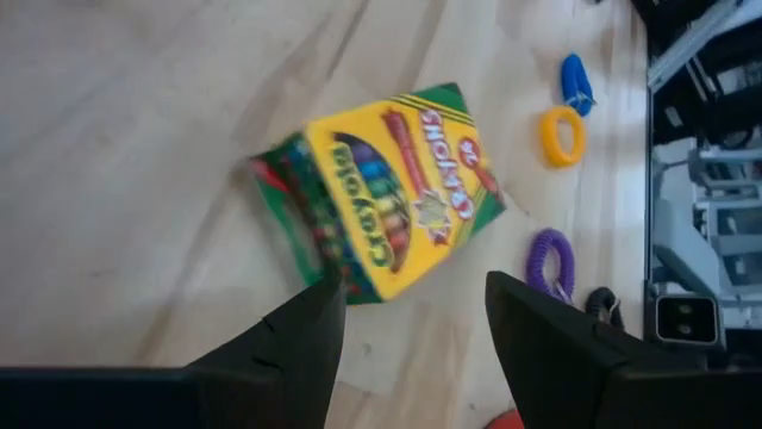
### The crayon box — how wide is it in reality?
About 7.3 cm, judging by the image.

### Please tell me the depth of the wooden table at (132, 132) as seen from the camera.
Close to 11.9 cm.

